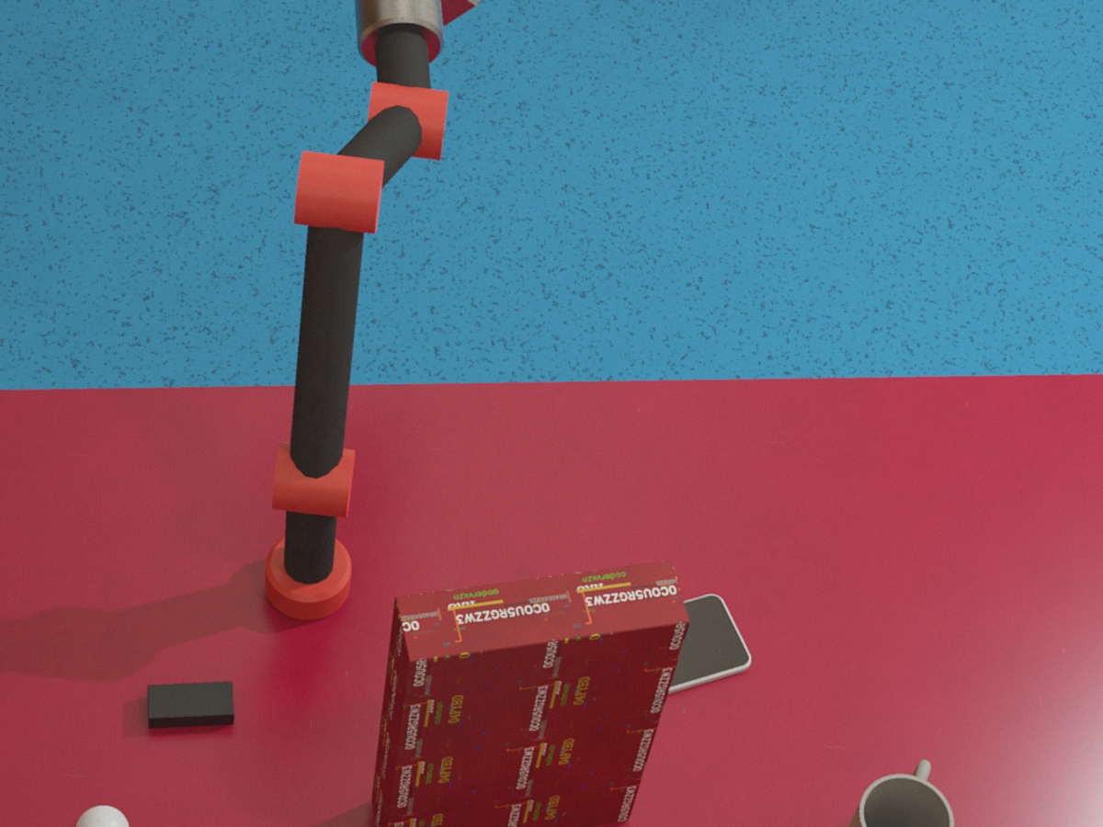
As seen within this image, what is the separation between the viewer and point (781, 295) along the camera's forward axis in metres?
3.062

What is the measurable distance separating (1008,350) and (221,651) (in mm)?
1430

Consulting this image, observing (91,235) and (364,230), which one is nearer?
(364,230)

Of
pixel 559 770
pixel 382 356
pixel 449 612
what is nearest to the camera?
pixel 449 612

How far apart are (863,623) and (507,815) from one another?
37.2 centimetres

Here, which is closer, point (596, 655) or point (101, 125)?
point (596, 655)

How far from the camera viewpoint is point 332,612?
195.3cm

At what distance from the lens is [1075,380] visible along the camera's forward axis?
7.189 feet

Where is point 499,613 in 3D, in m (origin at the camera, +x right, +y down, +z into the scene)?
(-0.035, 0.135, 1.626)

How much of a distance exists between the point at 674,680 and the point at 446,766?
0.280 meters

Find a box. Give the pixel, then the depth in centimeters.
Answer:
(527, 699), 167.8 centimeters

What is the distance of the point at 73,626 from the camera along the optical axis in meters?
1.925

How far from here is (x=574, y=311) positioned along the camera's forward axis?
3.008 metres

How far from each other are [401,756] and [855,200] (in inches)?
64.44

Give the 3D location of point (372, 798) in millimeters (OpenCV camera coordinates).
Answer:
(-137, 296, 1856)

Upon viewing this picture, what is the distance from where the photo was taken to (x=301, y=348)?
176.4 cm

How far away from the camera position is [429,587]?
1984 millimetres

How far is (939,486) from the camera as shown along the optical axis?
210.4 cm
